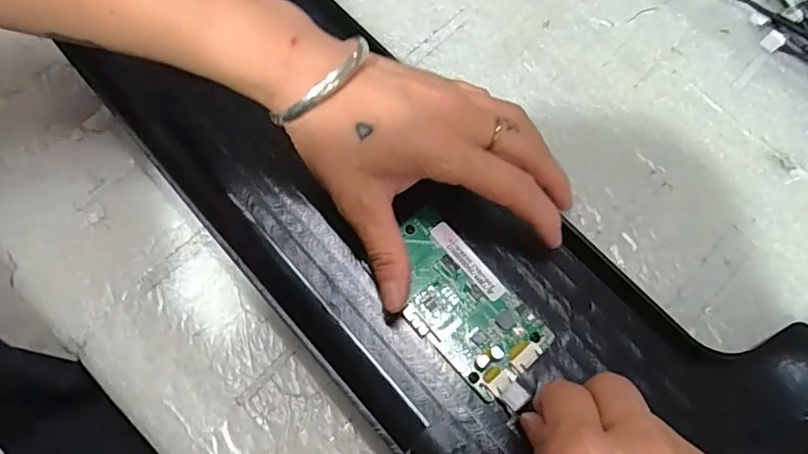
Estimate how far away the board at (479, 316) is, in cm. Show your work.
Edges: (402, 225), (534, 361)
Actual span ≈ 9.5 cm
Span in the image = sqrt((534 - 402)^2 + (361 - 225)^2) = 190 px
Focal length ≈ 550 px
Distance = focal length * actual span / span in the image = 550 * 9.5 / 190 = 27.5 cm
